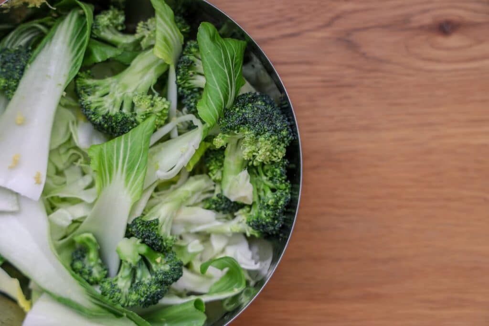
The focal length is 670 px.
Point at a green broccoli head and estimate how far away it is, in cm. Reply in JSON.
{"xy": [123, 96], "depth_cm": 44.7}
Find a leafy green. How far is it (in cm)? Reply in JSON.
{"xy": [117, 187], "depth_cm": 43.6}
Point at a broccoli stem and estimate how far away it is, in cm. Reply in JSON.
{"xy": [236, 174], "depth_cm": 44.6}
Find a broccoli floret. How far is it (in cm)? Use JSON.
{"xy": [250, 141], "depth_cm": 43.0}
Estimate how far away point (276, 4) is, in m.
0.476
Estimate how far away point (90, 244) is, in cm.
44.2
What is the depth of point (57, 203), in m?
0.459
